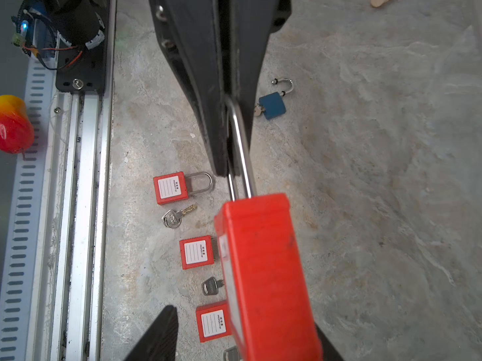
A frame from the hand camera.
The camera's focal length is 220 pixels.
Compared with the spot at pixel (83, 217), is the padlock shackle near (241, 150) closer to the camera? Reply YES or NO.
YES.
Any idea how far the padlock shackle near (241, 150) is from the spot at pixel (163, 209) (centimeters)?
About 28.8 centimeters.
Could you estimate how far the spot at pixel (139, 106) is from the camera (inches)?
About 14.4 inches.
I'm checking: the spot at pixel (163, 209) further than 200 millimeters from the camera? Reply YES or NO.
YES.
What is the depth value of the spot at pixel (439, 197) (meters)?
About 0.408 meters.
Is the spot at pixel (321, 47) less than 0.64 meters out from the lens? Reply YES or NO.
YES.
